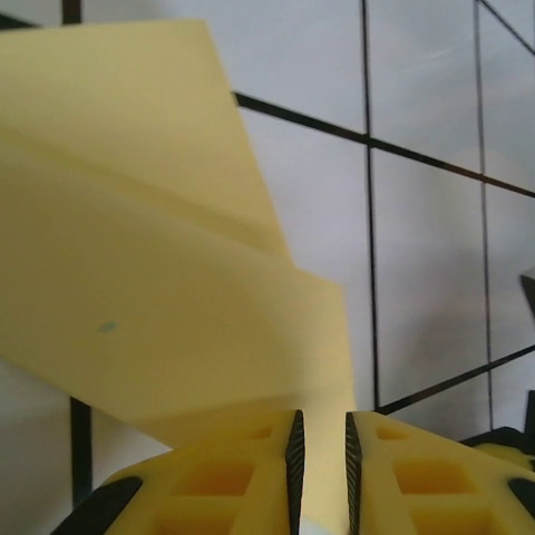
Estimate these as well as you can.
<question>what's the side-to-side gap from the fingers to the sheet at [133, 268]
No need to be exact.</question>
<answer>That's 3cm left.</answer>
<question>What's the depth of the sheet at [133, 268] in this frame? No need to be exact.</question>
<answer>About 8cm.</answer>
